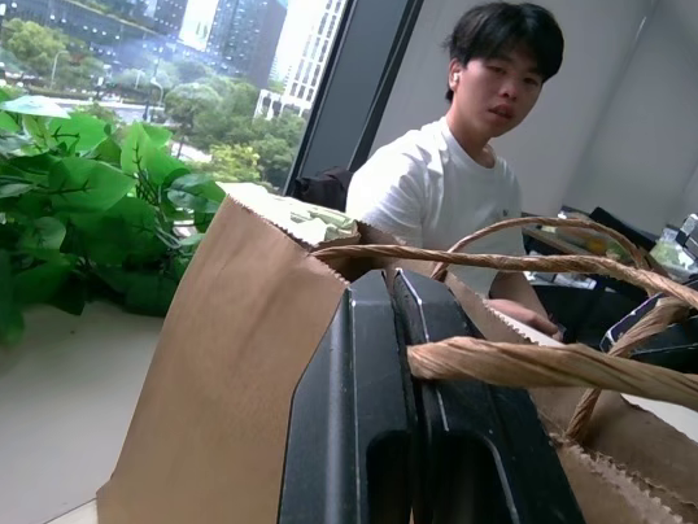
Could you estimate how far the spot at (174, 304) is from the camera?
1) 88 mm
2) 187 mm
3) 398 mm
2
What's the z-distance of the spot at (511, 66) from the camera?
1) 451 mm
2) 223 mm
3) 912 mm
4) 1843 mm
3
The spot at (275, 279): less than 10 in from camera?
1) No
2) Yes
2
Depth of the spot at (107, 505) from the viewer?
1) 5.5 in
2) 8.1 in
2
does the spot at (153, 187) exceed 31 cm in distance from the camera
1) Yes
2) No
1
